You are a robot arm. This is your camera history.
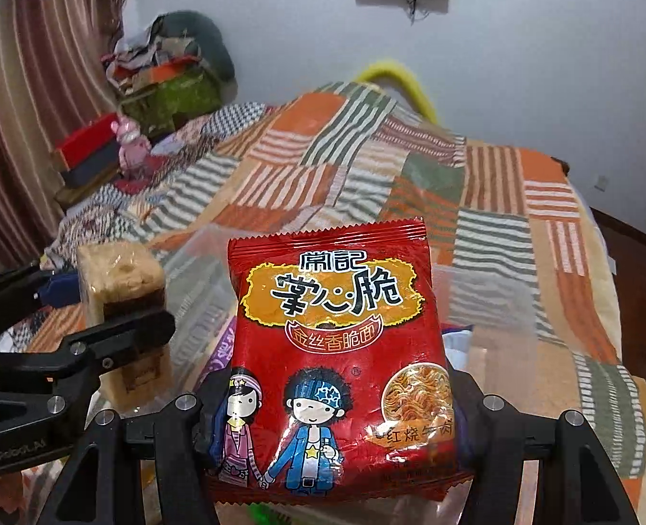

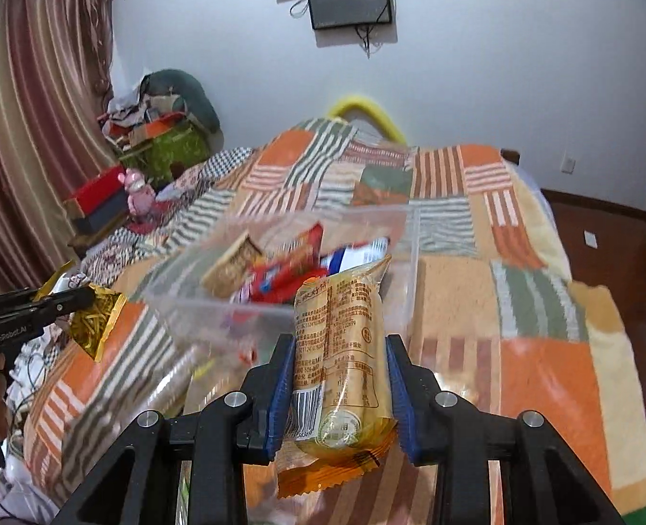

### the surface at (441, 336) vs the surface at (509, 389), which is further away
the surface at (441, 336)

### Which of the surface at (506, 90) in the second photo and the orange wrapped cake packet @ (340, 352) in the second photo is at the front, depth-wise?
the orange wrapped cake packet @ (340, 352) in the second photo

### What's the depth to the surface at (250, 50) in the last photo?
1323 millimeters

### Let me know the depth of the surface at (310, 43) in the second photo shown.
1242 millimeters

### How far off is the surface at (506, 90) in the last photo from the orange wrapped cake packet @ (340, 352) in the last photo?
1657 millimeters

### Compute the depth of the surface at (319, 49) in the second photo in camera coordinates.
1254 millimeters

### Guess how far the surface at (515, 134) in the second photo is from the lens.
1247 millimeters

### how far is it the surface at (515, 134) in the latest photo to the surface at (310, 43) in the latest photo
1197 millimeters

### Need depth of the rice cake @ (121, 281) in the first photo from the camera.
98 millimeters

